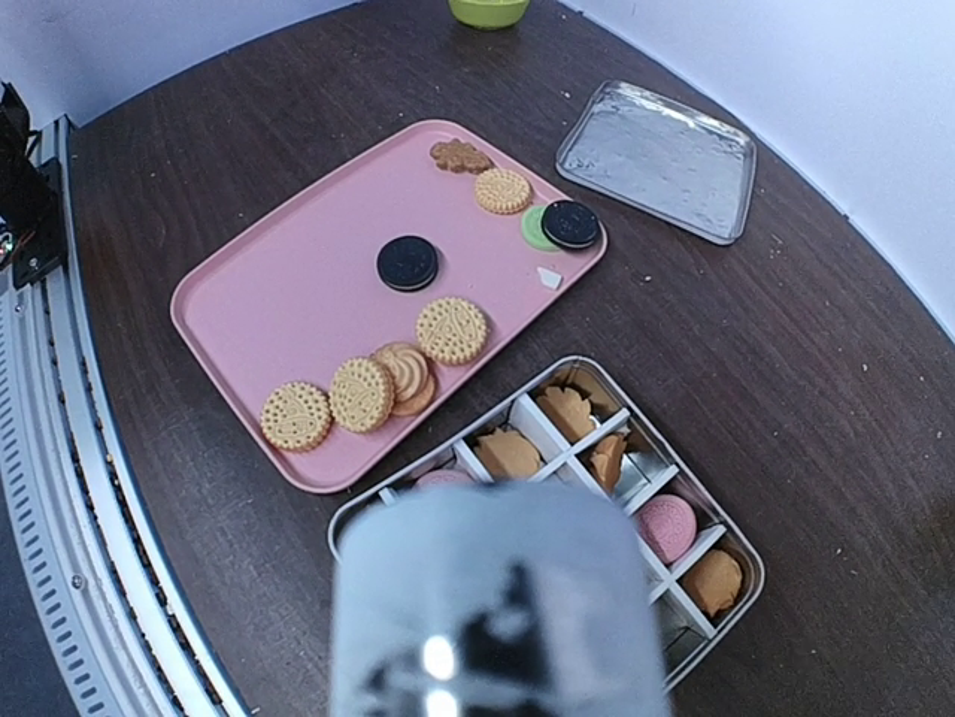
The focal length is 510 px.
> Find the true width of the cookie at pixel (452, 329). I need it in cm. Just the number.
5.0
